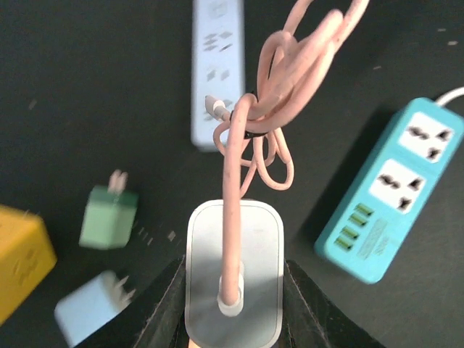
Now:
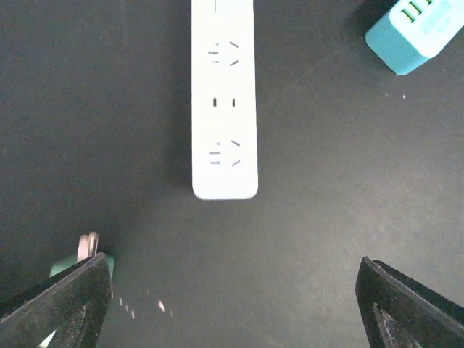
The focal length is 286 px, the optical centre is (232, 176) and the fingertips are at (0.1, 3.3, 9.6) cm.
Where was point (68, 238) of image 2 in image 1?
[105, 172]
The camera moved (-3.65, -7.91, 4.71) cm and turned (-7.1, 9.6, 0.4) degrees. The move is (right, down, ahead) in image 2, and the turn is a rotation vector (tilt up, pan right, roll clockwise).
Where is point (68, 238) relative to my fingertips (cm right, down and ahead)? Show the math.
In image 1: (105, 172)
Lens distortion: small
With the camera's turn undone = (105, 172) rotated by (7.1, -9.6, -0.4) degrees = (41, 135)
Disparity in y = 135 - 238 = -103 px
Pixels from centre = 135 - 176 = -41 px
Depth = (focal length * move down - pixels from centre * move ahead) / disparity = (286 * (-7.91) - (-41) * 4.71) / (-103) = (-2262.26 - (-193.11)) / (-103) = -2069.15 / (-103) = 20.1 cm
Right of the camera: about -11.7 cm
Down from the camera: about 4.4 cm
From the fingertips = (right, down, depth) - fingertips = (-11.7, 4.4, 20.1) - (0.1, 3.3, 9.6) = (-11.8, 1.1, 10.5) cm
If I closed now, would that point be between the fingertips? no
